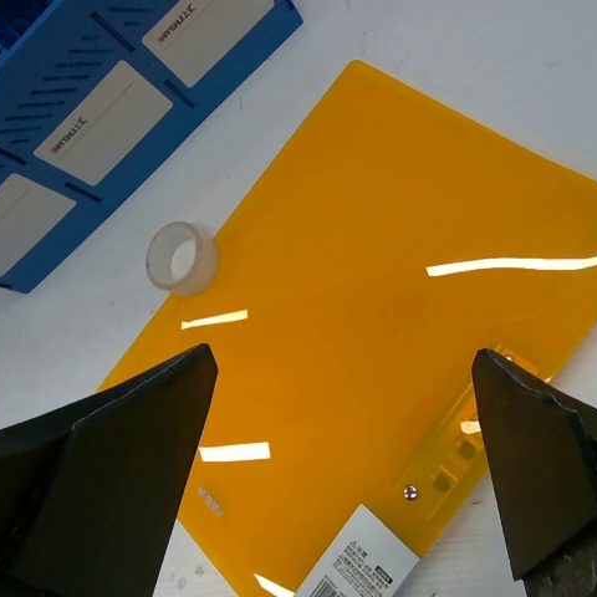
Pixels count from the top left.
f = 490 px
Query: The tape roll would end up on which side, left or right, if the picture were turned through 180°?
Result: Right.
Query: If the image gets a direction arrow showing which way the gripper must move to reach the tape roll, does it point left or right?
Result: Left.
